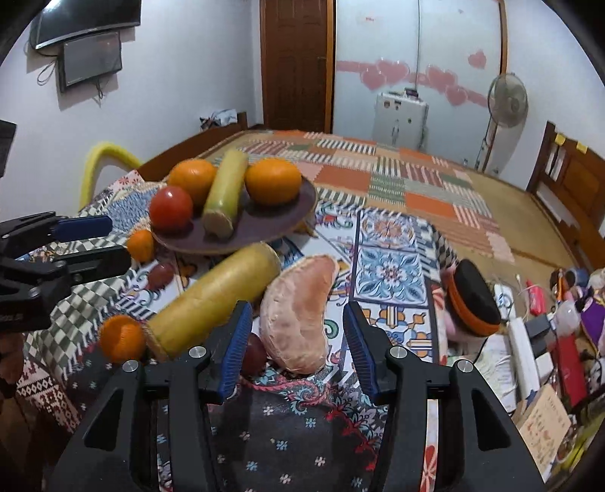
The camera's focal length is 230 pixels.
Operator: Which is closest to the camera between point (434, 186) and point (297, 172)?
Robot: Point (297, 172).
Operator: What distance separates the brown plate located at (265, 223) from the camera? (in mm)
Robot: 241mm.
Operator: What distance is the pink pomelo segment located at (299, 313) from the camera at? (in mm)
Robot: 150mm.
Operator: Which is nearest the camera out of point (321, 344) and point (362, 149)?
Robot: Point (321, 344).
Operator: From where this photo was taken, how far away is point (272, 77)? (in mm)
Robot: 2170mm.
